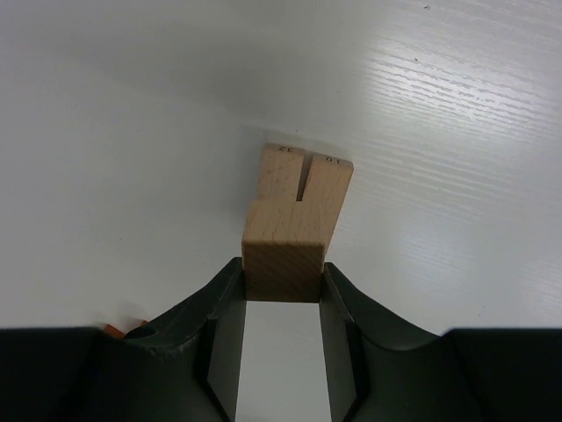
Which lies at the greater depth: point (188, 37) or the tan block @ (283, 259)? point (188, 37)
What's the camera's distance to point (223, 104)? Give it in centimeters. approx. 20.2 centimeters
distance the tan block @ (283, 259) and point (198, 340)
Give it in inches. approx. 2.3 inches
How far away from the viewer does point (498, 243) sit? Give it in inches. approx. 8.6 inches
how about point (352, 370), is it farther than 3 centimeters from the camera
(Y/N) Y
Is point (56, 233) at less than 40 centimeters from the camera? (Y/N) Y
